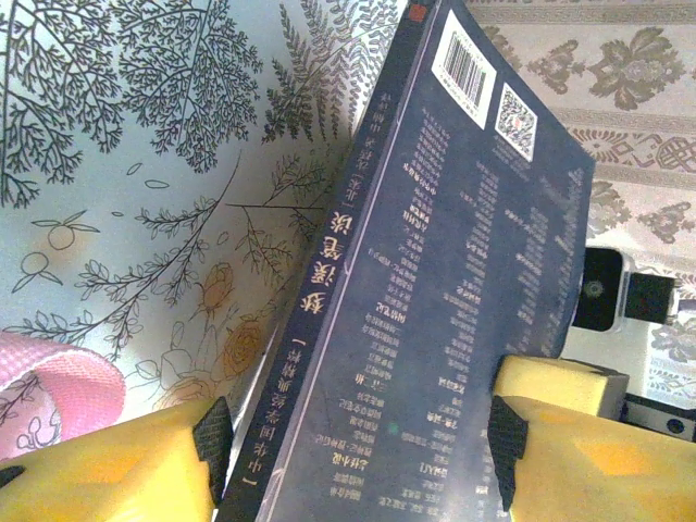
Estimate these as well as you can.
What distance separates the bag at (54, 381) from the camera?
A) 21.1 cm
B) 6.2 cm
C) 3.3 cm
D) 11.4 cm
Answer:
D) 11.4 cm
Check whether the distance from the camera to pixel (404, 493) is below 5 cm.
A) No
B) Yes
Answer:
A) No
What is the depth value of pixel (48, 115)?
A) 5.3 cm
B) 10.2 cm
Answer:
B) 10.2 cm
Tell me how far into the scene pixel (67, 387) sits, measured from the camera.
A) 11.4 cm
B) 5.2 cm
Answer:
A) 11.4 cm
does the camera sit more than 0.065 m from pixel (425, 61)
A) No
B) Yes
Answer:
B) Yes
